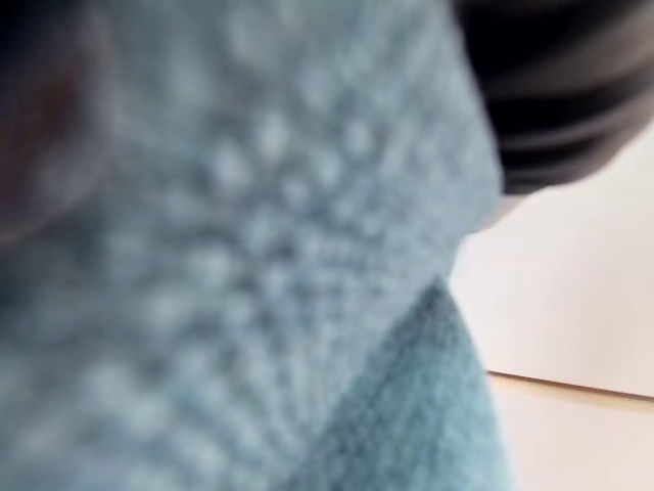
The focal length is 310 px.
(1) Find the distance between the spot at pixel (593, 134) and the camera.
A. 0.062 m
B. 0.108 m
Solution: A
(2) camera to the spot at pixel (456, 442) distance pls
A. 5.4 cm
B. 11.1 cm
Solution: A
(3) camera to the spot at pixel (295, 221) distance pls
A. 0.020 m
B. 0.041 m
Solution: B
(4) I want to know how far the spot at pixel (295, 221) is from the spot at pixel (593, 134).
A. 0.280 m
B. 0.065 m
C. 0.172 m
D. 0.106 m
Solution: B
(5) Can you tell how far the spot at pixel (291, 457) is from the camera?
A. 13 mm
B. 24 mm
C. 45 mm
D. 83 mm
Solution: C
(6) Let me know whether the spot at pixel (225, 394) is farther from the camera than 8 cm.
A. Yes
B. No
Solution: B
